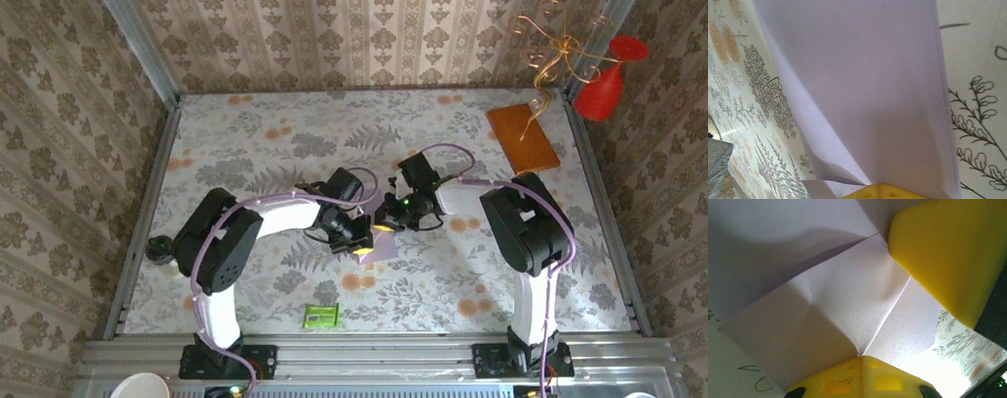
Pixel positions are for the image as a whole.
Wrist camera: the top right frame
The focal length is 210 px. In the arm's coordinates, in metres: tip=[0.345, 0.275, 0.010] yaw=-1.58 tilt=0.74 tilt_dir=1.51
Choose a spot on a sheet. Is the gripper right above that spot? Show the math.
Sheet: pixel (866, 84)
Spot straight below the gripper: (882, 193)
Gap right in the picture ≈ -0.004 m
Gap up in the picture ≈ 0.051 m
Picture right, in the arm's axes = (cos(yaw), sin(yaw)) = (cos(-1.58), sin(-1.58)) = (-0.009, -1.000)
Picture up, in the arm's axes = (-sin(yaw), cos(yaw)) = (1.000, -0.009)
Move = gap right · picture right + gap up · picture up = -0.004 · (-0.009, -1.000) + 0.051 · (1.000, -0.009) = (0.051, 0.004) m
Target = tip + move = (0.345, 0.275) + (0.051, 0.004) = (0.396, 0.279) m
Length of the move = √(0.051² + 0.004²) = 0.051 m
Lined up (within 0.02 m)? 0.051 ≥ 0.02, so no
